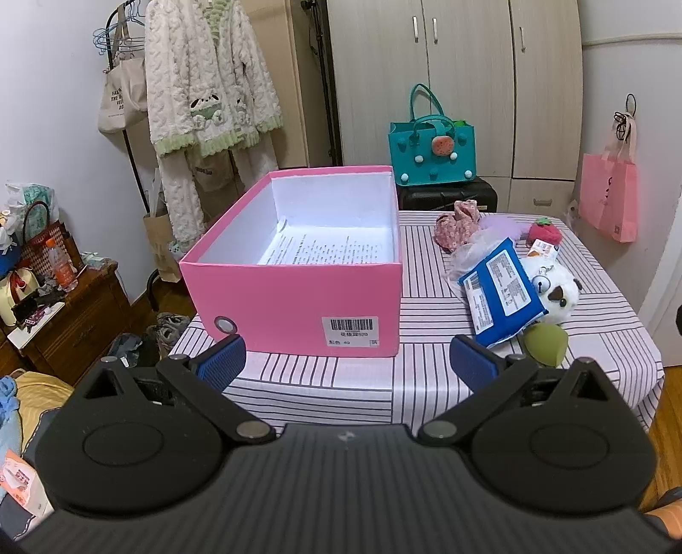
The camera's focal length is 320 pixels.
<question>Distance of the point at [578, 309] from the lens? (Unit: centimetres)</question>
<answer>31.8</answer>
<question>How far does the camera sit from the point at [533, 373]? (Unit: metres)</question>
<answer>0.083</answer>
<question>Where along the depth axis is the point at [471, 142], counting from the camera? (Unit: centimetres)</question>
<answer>96.1</answer>
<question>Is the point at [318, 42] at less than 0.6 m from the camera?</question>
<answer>No.</answer>
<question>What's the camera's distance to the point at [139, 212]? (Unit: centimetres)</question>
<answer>131.2</answer>
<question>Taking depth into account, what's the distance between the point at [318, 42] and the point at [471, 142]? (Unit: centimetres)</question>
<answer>83.7</answer>
